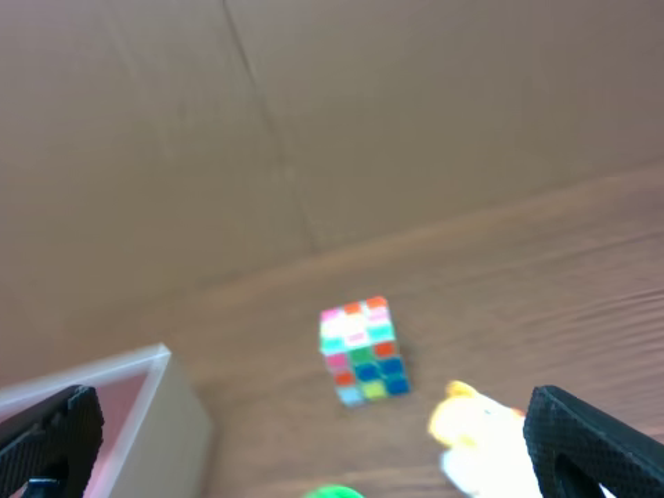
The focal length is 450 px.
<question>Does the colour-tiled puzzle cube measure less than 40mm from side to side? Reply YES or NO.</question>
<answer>NO.</answer>
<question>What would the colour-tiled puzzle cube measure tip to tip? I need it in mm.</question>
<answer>Along its longest axis, the colour-tiled puzzle cube measures 79mm.</answer>
